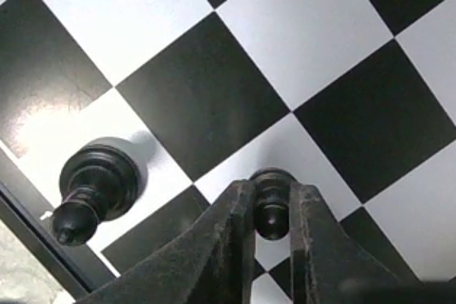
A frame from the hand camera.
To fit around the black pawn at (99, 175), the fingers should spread two centimetres.
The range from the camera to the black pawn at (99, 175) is fifteen centimetres.
